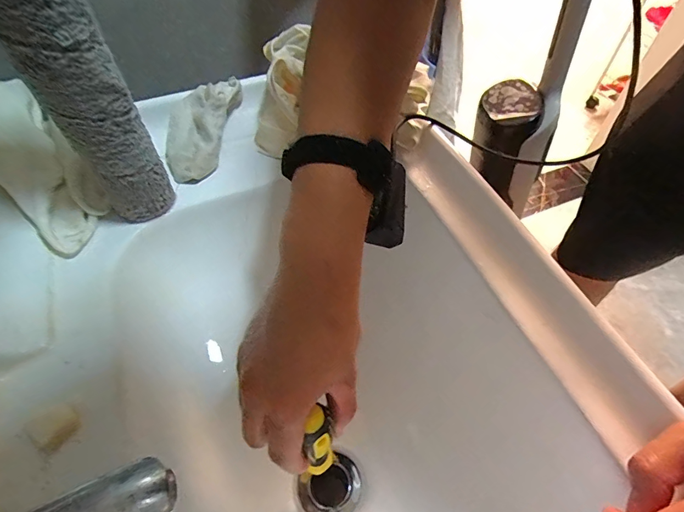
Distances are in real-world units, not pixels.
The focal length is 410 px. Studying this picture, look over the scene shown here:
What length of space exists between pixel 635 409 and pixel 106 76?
0.443 meters

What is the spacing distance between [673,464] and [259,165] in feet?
1.330

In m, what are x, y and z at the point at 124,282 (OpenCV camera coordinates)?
(-0.198, 0.024, 0.369)

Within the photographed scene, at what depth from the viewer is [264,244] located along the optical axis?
1.418 feet

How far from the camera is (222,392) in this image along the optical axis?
0.387 meters

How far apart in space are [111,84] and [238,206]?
0.514 ft

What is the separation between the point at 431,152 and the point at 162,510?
0.376 metres

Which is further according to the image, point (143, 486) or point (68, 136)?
point (68, 136)

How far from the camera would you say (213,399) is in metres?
0.379

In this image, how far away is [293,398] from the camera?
10.07 inches

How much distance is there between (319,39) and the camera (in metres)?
0.312

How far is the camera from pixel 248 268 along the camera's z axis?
428mm

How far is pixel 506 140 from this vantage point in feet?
2.345

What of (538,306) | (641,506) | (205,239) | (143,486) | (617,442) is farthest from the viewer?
(205,239)

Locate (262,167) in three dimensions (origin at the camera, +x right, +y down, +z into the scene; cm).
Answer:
(-8.4, -9.4, 43.0)

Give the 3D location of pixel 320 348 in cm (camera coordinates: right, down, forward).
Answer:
(-1.4, 6.1, 26.6)

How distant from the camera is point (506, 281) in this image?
36.0 cm

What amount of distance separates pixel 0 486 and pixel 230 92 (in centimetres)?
38.3

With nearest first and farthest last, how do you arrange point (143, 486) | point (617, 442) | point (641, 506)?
1. point (143, 486)
2. point (641, 506)
3. point (617, 442)

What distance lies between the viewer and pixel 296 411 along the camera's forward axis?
0.256 meters

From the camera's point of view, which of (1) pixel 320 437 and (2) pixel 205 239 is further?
(2) pixel 205 239

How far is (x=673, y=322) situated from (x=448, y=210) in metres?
1.134

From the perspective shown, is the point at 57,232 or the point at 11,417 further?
the point at 57,232
